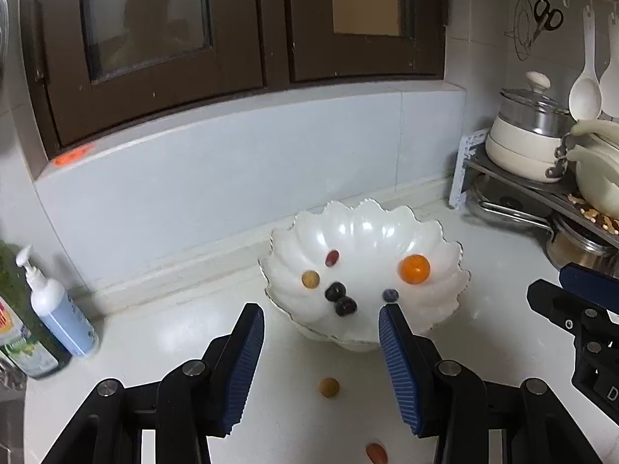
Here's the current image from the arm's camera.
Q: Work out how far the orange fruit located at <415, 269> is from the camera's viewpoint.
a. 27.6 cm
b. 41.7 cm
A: b. 41.7 cm
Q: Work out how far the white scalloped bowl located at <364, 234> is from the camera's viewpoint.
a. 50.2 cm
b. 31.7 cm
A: a. 50.2 cm
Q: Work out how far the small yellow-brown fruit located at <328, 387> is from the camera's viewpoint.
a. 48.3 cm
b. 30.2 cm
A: b. 30.2 cm
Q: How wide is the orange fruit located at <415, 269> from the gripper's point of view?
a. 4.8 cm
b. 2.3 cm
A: a. 4.8 cm
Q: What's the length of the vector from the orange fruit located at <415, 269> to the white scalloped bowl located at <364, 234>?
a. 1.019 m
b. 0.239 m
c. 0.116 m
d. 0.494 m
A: c. 0.116 m
